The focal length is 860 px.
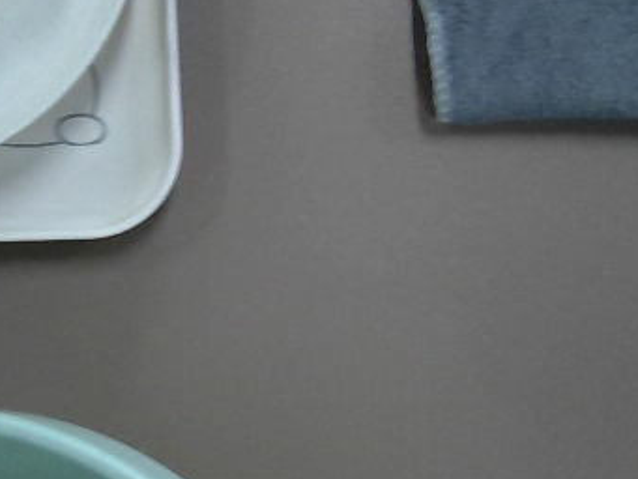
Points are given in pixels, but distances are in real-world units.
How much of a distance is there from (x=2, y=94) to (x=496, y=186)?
185mm

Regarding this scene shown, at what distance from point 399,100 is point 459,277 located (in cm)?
7.0

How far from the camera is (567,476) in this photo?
0.326 meters

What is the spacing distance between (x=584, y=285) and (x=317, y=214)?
0.340 feet

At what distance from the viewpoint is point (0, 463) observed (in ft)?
0.565

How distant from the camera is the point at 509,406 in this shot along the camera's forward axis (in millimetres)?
326

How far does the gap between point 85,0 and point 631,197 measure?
21.5 cm

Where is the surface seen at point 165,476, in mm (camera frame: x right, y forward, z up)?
(-32, 175, -49)

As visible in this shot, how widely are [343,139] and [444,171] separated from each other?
0.040m

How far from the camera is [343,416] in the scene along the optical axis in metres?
0.322

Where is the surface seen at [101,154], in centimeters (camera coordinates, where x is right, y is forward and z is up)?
(-8.1, 32.1, 3.2)

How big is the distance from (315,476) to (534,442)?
0.083 m

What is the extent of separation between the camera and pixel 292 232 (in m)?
0.326

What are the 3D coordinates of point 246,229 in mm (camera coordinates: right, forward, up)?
(-27, 325, 4)

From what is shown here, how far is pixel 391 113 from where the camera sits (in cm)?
33.1

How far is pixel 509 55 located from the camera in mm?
324

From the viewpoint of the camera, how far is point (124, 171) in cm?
32.1

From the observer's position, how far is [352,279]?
32.6 centimetres
